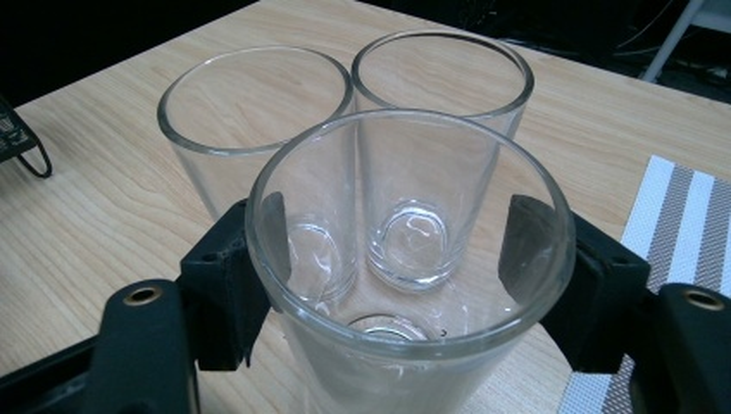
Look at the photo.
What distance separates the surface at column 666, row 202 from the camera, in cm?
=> Depth: 23.2cm.
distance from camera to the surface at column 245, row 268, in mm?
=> That's 78mm.
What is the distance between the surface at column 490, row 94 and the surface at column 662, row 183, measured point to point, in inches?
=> 6.9in
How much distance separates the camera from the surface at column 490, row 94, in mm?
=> It's roughly 146mm from the lens.
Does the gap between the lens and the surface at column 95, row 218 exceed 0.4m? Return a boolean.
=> False
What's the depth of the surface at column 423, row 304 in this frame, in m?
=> I'd say 0.162m.
